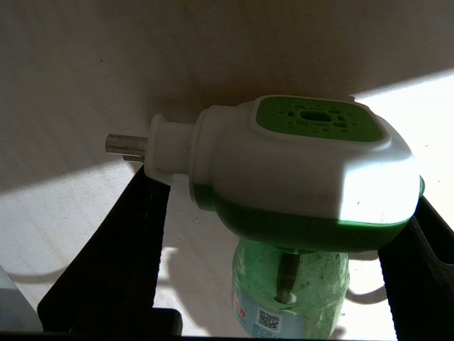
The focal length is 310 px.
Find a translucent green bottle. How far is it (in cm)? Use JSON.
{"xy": [290, 282], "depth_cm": 11.5}
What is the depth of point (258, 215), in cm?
8.6
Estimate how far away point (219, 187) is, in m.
0.09
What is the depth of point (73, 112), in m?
0.13
